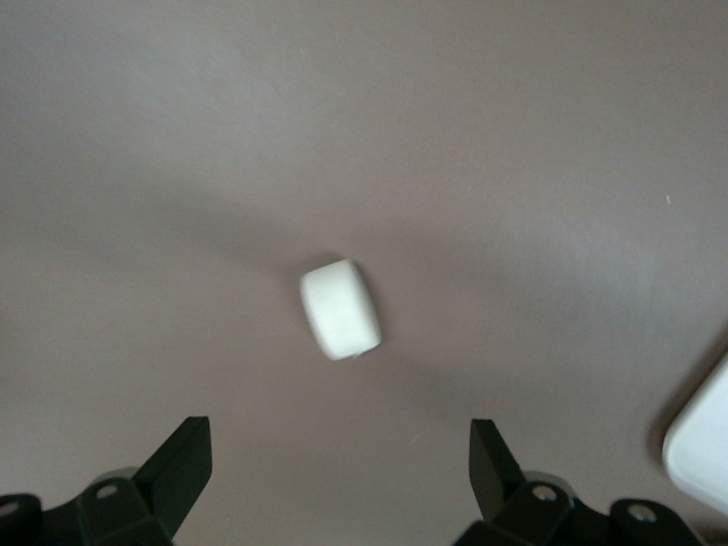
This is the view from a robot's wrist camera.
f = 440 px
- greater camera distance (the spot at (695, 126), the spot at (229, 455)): spot at (229, 455)
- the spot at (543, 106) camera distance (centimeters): 28.2
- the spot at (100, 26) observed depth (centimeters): 27.4
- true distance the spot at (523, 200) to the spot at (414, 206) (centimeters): 7.3
